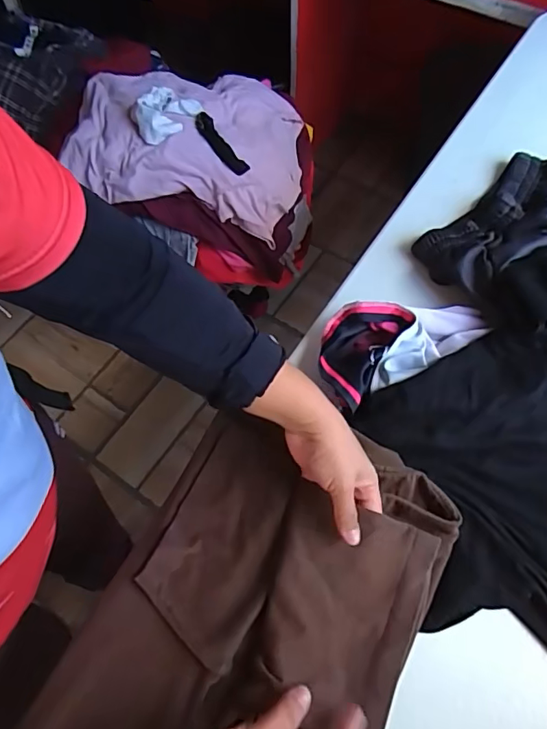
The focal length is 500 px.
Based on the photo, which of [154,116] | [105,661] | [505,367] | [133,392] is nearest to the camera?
[105,661]

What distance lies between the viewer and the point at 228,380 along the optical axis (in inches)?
15.65

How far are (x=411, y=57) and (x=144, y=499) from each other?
134.1 cm

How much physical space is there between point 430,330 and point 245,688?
0.405m

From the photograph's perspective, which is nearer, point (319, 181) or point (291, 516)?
point (291, 516)

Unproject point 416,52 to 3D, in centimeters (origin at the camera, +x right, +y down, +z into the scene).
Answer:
(37.4, -81.9, 127.8)

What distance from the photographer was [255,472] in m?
0.525

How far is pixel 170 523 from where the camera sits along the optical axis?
0.509 m

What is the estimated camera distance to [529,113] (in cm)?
95.1

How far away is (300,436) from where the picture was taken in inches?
18.10

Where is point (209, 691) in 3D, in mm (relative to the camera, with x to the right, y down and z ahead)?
(-55, 276, 445)

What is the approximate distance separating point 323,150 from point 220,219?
103.4 cm

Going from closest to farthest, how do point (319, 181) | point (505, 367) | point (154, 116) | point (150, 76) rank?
point (505, 367), point (154, 116), point (150, 76), point (319, 181)

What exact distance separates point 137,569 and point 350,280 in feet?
1.358

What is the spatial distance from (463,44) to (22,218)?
1.264m

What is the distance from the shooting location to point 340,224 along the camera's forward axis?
1519mm

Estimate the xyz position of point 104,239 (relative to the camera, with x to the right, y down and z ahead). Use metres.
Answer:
(-0.114, -0.085, 0.331)

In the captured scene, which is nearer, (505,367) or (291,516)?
(291,516)

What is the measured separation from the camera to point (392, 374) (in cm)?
54.4

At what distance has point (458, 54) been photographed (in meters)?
1.200

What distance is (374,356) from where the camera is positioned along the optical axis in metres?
0.560

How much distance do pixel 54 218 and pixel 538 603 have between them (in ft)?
1.662

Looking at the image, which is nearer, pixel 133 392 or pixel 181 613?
pixel 181 613
